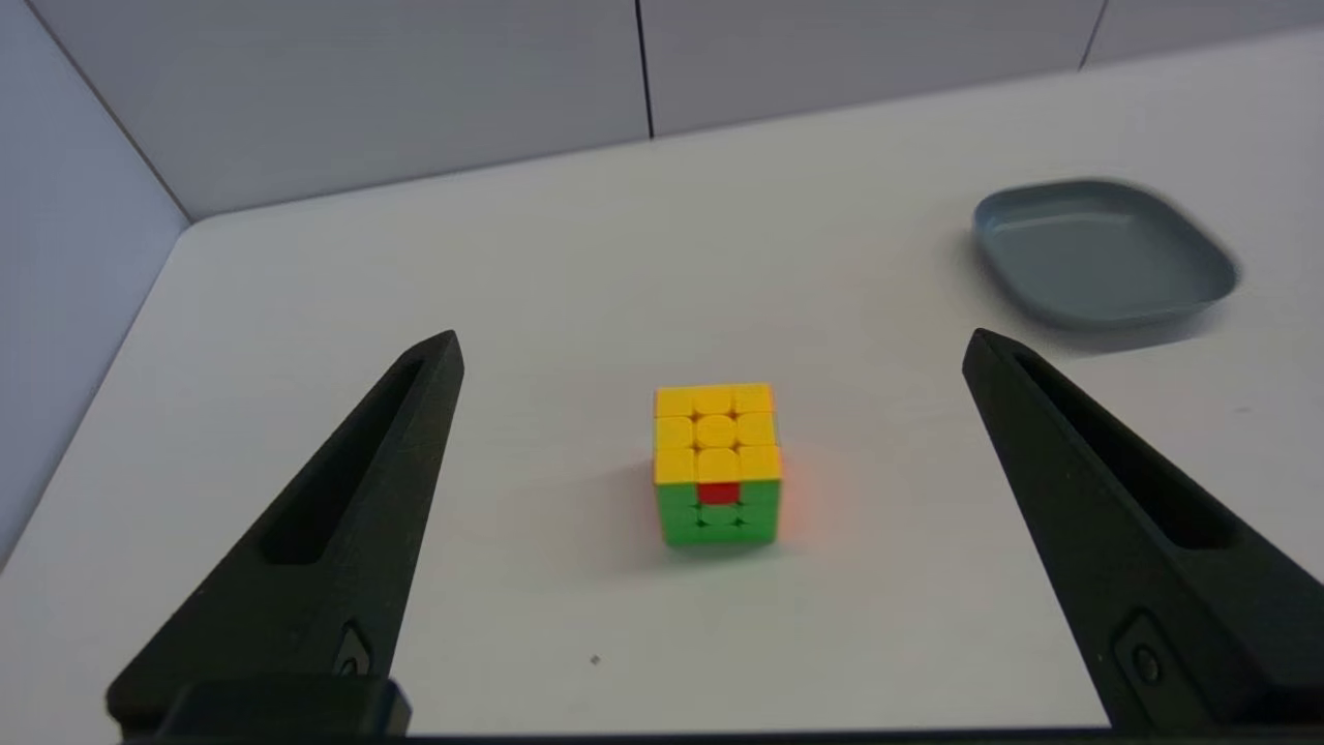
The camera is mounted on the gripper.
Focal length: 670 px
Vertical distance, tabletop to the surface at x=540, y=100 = 5.0 cm.
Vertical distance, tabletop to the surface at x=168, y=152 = 6.1 cm.
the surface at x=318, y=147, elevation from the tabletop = 4.4 cm.
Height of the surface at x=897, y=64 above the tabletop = 3.0 cm.
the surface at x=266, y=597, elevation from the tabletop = 24.1 cm.
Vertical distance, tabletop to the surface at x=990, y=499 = 0.0 cm.
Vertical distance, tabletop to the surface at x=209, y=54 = 12.5 cm.
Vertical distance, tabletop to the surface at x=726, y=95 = 2.7 cm.
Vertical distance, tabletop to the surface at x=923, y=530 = 0.0 cm.
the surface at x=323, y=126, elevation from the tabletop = 6.0 cm.
